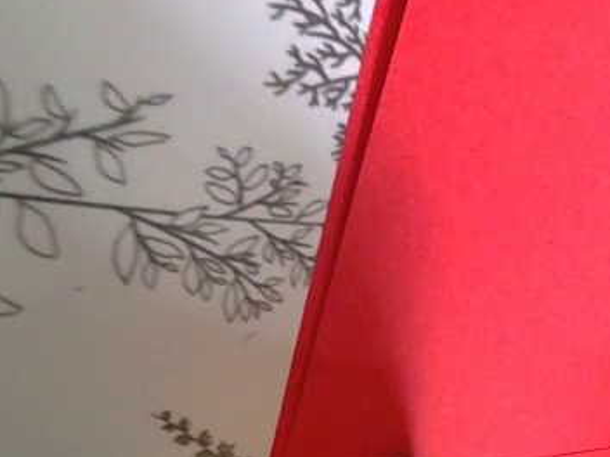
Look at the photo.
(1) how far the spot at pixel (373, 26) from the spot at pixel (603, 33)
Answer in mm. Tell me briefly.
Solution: It comes to 39 mm.
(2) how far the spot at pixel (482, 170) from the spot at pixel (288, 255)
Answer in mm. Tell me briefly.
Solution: It comes to 29 mm.
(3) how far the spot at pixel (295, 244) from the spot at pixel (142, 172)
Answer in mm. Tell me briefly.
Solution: It comes to 18 mm.
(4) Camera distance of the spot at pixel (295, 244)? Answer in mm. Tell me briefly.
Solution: It's about 74 mm away.
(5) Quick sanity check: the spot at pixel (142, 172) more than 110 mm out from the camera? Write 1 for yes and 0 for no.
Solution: 0
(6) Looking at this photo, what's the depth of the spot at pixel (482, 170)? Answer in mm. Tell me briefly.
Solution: Depth: 85 mm.
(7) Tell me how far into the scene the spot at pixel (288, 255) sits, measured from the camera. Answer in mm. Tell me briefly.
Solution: Roughly 74 mm.
